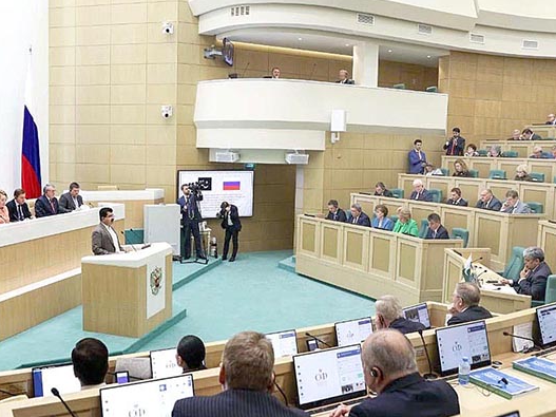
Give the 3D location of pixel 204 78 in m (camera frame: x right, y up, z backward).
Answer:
(-1.57, 2.75, -12.20)

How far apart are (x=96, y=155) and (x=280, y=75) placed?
4.61m

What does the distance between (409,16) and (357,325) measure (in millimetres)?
10007

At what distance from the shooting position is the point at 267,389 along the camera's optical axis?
2064 mm

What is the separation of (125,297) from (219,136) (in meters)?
6.09

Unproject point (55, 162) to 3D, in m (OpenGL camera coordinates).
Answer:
(-4.95, 1.03, -12.57)

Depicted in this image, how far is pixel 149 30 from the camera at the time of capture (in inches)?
469

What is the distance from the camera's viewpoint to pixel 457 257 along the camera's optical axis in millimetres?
7496

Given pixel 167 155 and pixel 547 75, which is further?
pixel 547 75

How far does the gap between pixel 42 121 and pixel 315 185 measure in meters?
5.99

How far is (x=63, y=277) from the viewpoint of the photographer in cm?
724

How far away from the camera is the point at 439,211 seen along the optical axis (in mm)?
9854

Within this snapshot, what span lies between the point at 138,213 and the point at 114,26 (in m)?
4.12

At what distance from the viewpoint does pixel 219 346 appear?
364cm

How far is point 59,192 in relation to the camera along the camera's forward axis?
12535mm

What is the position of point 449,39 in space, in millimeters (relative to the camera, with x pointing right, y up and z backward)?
(3891, 3842, -13541)

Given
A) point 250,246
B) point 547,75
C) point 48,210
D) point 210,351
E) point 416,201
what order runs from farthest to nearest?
point 547,75 > point 250,246 > point 416,201 > point 48,210 > point 210,351

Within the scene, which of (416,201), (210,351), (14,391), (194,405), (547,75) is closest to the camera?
(194,405)

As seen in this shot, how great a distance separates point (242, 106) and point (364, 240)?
3796 mm

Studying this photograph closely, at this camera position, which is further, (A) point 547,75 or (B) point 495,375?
(A) point 547,75

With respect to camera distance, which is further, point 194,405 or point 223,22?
point 223,22

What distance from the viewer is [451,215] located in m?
9.67

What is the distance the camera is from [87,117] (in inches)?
486
